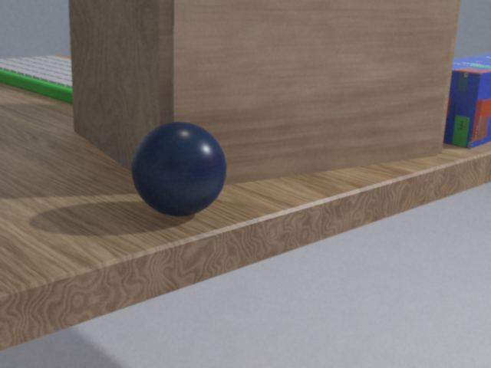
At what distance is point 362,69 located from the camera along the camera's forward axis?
1.670ft

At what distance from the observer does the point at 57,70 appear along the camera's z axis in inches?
33.43

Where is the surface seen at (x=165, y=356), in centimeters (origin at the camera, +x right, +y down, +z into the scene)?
(-18.4, 39.8, 156.9)

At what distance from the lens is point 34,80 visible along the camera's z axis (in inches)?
31.08

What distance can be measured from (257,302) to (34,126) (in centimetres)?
129.2

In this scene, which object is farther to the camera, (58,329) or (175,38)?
(175,38)

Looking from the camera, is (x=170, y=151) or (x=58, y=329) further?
(x=170, y=151)

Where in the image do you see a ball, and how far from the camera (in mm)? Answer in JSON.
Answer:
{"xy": [179, 169], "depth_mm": 381}

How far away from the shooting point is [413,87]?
54.0cm

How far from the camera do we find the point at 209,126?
17.97 inches

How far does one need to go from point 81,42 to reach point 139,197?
18.5cm

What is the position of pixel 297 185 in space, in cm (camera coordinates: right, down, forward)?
(3.7, 0.1, 48.2)

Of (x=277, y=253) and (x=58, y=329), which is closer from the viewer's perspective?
(x=58, y=329)

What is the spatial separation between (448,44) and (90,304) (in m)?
0.358

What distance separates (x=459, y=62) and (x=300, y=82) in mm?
240

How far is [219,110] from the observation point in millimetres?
457

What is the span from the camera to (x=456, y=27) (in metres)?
0.550

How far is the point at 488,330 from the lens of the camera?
1.737m
